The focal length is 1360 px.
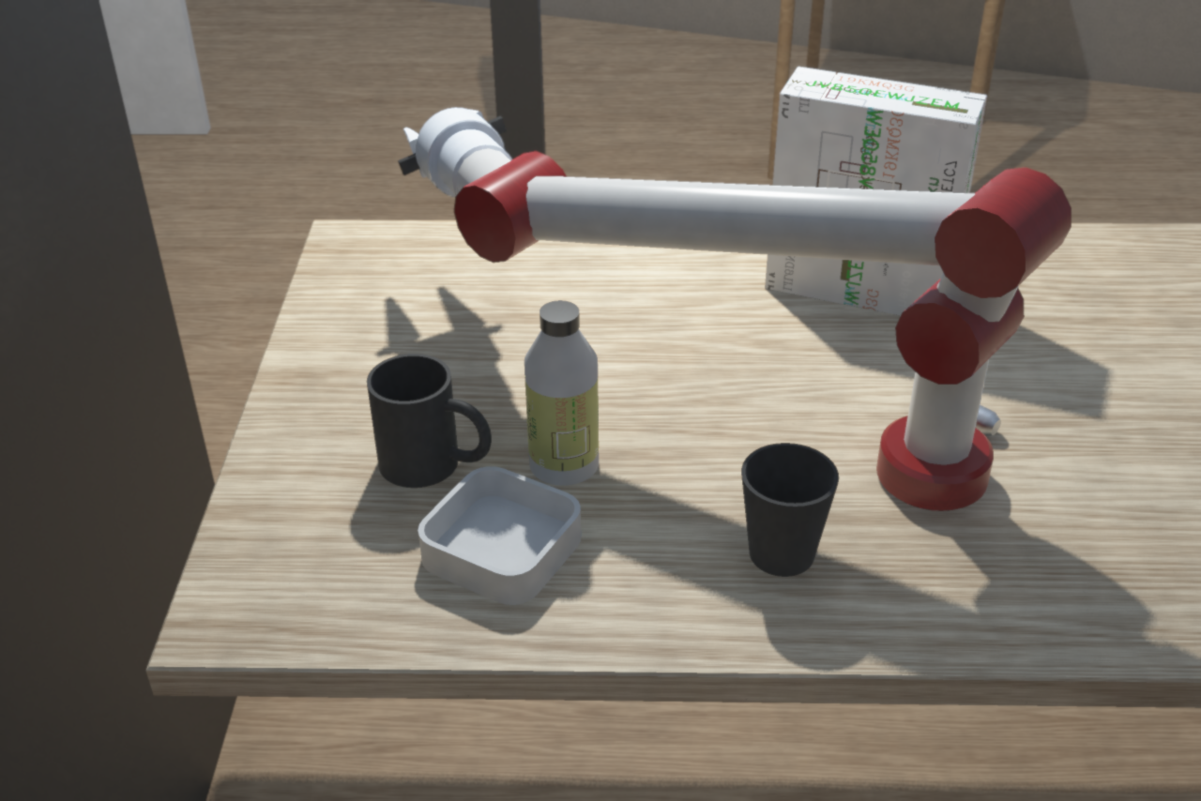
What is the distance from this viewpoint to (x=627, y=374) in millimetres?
1198

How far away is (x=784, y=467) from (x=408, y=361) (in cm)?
30.9

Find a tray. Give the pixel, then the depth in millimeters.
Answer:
(500, 535), 1032 millimeters

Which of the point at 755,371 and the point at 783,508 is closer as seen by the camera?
the point at 783,508

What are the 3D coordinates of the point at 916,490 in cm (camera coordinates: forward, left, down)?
(104.3, -24.2, 6.9)

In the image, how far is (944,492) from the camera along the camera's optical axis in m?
1.04

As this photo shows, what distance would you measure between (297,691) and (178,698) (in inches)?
25.84

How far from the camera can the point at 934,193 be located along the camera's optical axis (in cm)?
94.3

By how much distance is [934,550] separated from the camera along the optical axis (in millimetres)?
1020

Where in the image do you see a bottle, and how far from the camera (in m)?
(562,399), 1.028 m

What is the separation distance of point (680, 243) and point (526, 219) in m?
0.13

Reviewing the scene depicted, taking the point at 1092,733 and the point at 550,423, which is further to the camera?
the point at 1092,733

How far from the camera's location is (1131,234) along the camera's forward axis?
138.0 centimetres

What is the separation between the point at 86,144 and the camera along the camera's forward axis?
4.137ft

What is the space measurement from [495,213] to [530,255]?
11.84 inches

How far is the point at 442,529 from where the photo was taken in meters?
1.03

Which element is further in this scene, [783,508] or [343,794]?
[343,794]

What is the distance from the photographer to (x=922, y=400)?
40.21 inches

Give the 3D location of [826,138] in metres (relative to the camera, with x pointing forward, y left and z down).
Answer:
(1.190, -0.198, -0.230)
